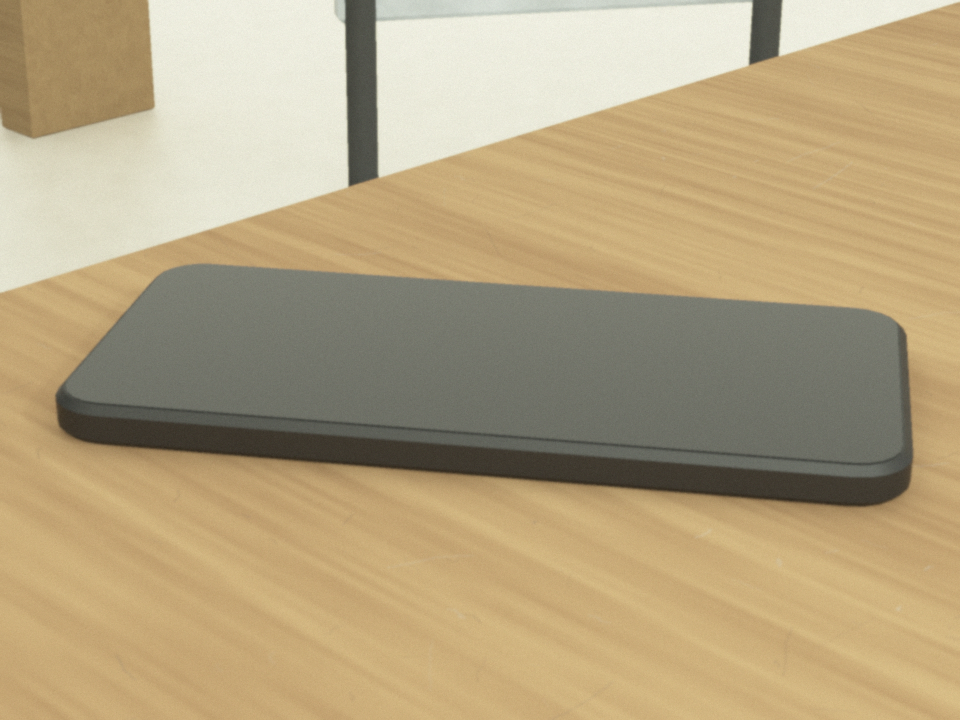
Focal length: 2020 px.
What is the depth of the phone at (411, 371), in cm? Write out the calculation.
True size ≈ 15.4 cm
Edges: (95, 346), (910, 411)
Size in the image = √((910 - 95)² + (411 - 346)²) = 818 px
Distance from the camera = focal length · true size / size in the image = 2020 · 15.4 / 818 = 38.0 cm
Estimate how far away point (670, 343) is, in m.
0.394
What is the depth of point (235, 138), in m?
3.510
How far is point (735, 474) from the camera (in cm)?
34.9
